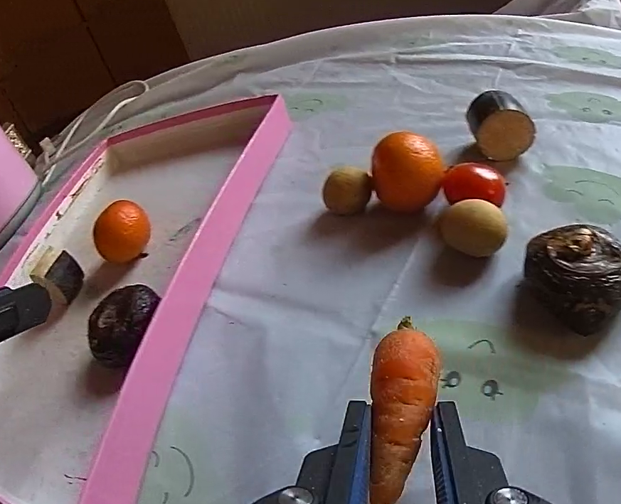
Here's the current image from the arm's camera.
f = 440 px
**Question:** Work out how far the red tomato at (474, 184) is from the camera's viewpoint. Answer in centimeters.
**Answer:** 19.2 cm.

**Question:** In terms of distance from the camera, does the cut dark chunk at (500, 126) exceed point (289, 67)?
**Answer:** No.

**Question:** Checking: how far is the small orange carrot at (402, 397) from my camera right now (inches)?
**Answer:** 4.4 in.

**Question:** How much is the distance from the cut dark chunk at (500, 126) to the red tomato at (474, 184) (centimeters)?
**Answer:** 5.1 cm.

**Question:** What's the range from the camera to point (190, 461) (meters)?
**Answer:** 0.158 m.

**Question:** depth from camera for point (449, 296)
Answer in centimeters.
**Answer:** 17.5 cm.

